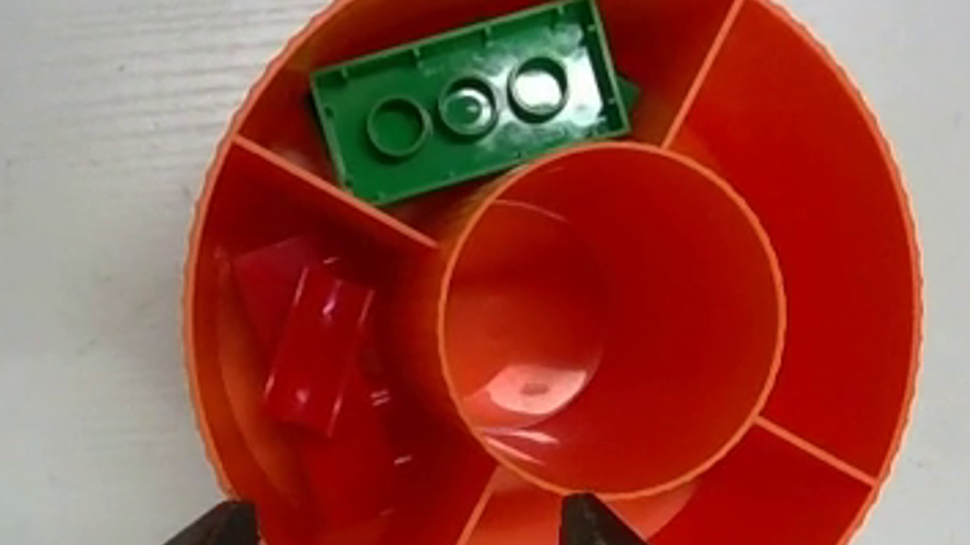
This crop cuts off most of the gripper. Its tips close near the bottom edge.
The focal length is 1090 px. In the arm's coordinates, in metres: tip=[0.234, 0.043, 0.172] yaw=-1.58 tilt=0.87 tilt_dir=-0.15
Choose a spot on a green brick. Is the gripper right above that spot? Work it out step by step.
Green brick: pixel (445, 110)
Going straight down, the gripper lands at: (359, 464)
Offset right in the picture ≈ 0.018 m
Offset up in the picture ≈ 0.075 m
Picture right, in the arm's axes = (cos(yaw), sin(yaw)) = (cos(-1.58), sin(-1.58)) = (-0.009, -1.000)
Picture up, in the arm's axes = (-sin(yaw), cos(yaw)) = (1.000, -0.009)
Move = offset right * picture right + offset up * picture up = 0.018 * (-0.009, -1.000) + 0.075 * (1.000, -0.009) = (0.075, -0.019) m
New position = tip + move = (0.234, 0.043) + (0.075, -0.019) = (0.309, 0.024) m
Length of the move = sqrt(0.075^2 + (-0.019)^2) = 0.077 m
Lined up (within 0.02 m)? 0.077 >= 0.02, so no
